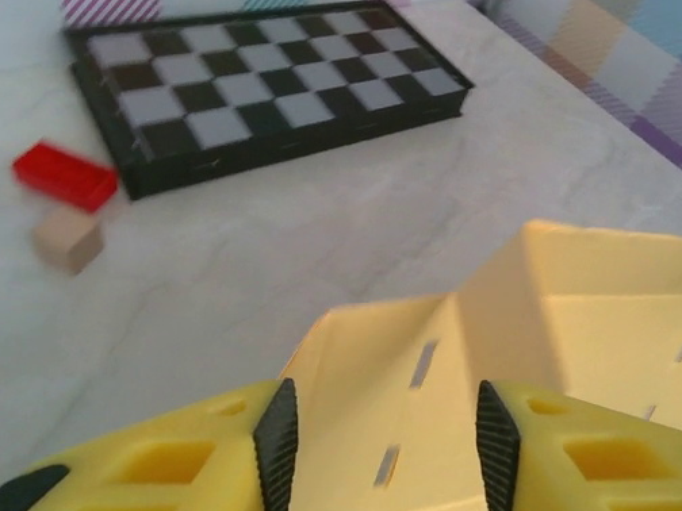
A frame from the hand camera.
From this view, does the red block @ [79, 181] appear narrower than 57 millimeters?
yes
Is the width of the small tan block @ [66, 239] too great for fingers that open to 20 millimeters?
yes
Should the small tan block @ [66, 239] go left or right if it is to be horizontally centred in this photo?
right
